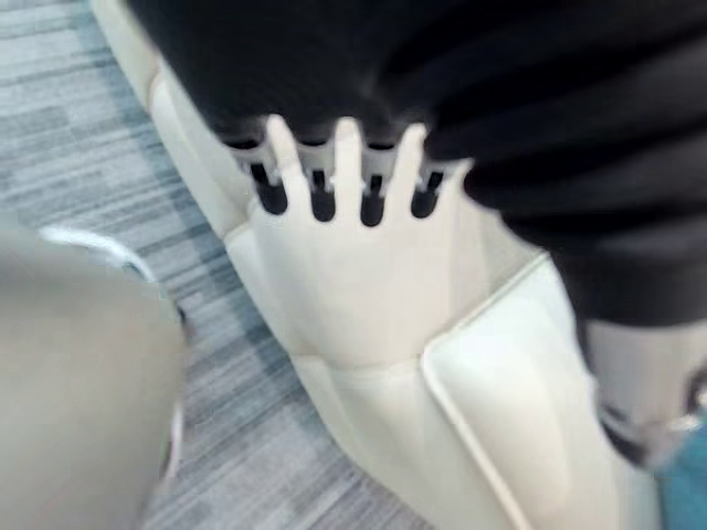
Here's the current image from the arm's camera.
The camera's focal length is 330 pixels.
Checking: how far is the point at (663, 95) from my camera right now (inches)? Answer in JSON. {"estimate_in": 1.8}
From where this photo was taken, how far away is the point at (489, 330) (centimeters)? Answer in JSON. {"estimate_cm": 29.3}
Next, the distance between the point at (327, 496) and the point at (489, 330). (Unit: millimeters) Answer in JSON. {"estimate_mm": 530}
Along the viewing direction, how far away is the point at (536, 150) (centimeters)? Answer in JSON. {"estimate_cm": 6.1}
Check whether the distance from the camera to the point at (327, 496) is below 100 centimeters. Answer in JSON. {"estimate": true}
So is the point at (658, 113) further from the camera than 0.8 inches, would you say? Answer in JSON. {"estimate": true}
